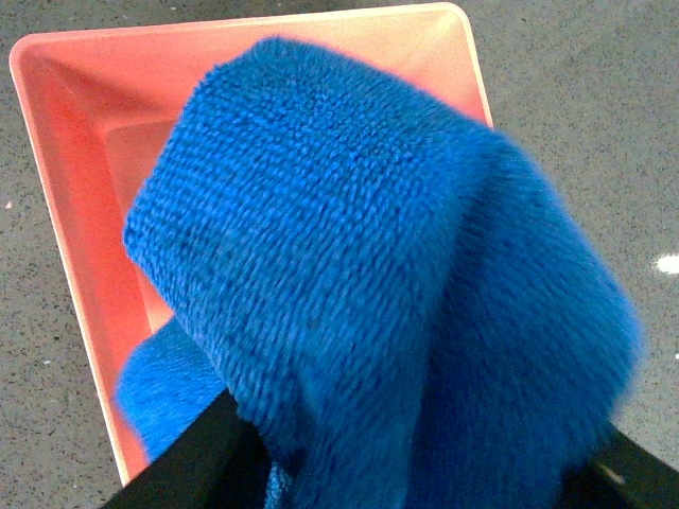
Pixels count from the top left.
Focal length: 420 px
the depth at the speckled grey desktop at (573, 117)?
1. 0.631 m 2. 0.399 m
2
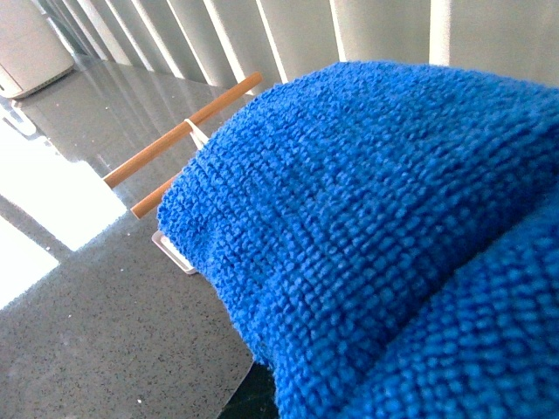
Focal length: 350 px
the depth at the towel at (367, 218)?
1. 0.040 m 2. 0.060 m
2
